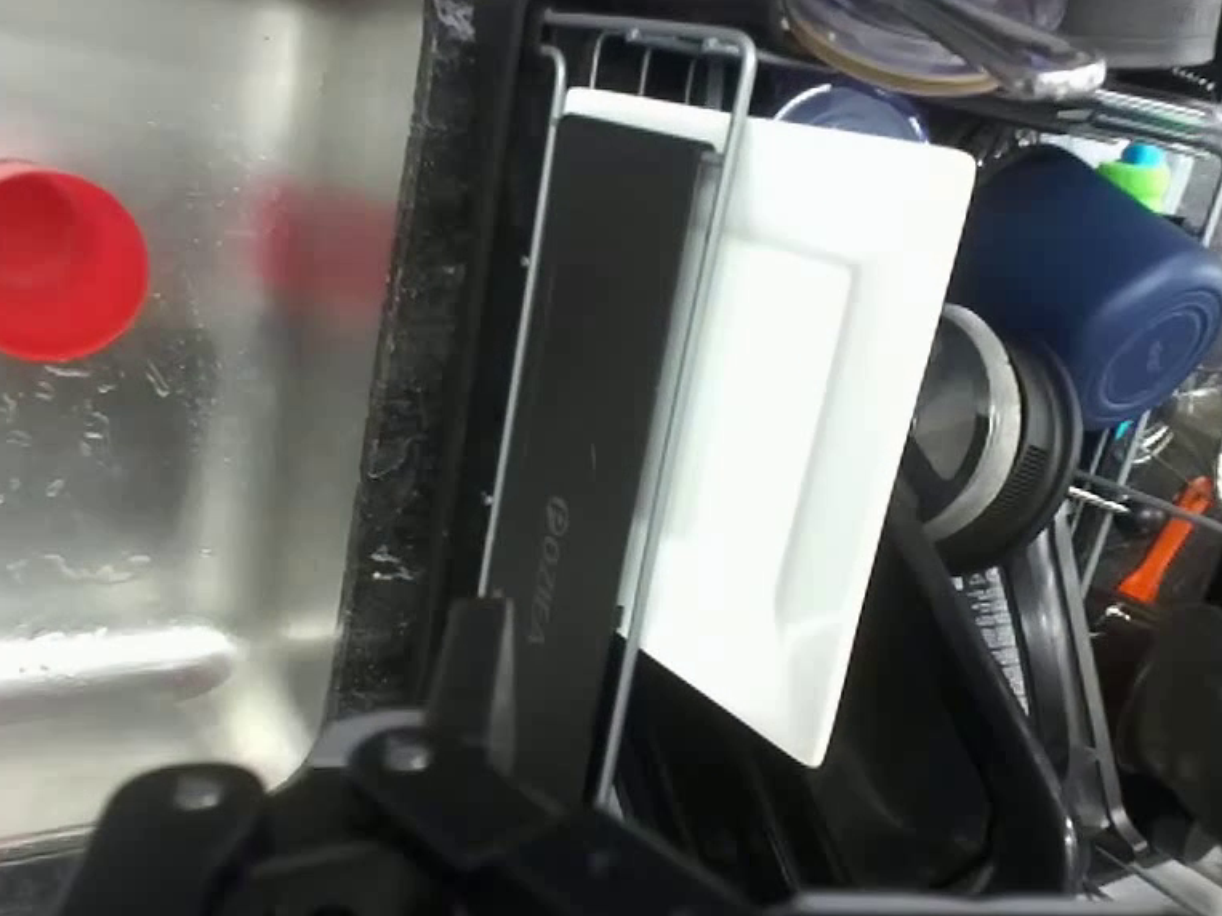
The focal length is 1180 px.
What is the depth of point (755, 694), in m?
0.373
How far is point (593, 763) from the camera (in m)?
0.440
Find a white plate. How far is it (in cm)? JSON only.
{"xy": [846, 208], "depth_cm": 32.8}
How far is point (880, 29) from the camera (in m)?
0.329
